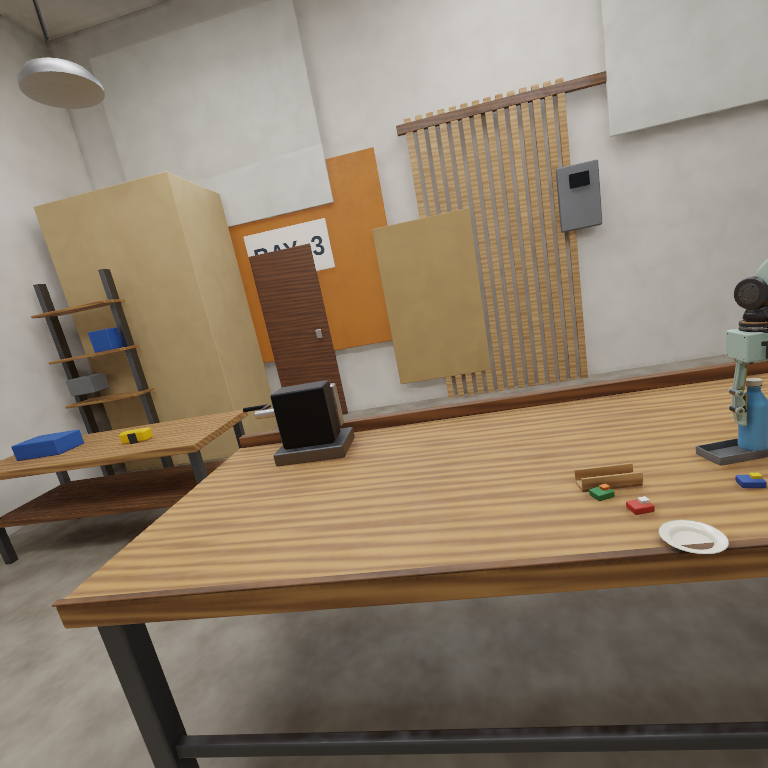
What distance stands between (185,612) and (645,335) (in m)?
5.610

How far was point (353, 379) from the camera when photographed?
558.7cm

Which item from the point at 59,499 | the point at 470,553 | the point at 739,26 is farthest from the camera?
the point at 739,26

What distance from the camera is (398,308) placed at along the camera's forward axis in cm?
515.7

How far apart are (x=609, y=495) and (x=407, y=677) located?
3.804 ft

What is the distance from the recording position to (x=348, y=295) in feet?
17.093

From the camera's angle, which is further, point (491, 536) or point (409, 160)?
point (409, 160)

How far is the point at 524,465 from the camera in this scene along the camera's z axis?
135.5 cm

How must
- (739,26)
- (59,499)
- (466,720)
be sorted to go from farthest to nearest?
(739,26), (59,499), (466,720)

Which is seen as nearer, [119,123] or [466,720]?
[466,720]

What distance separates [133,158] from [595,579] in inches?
253.65

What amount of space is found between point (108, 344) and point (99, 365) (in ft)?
2.066

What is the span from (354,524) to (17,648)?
8.002ft

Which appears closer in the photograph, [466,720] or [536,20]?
[466,720]

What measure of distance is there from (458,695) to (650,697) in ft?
2.153

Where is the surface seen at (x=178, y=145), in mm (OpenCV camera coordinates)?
(-2544, -2953, 4981)

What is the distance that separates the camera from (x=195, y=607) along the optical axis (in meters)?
1.034

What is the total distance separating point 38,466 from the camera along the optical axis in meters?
2.899

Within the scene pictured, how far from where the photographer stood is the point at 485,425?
5.845 feet

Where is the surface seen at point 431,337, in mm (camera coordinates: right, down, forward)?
(614, -601, 5196)

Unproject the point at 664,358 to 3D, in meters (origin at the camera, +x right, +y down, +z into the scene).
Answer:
(3.525, -0.320, 5.055)

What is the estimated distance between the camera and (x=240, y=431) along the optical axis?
11.155ft

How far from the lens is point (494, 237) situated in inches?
190.39
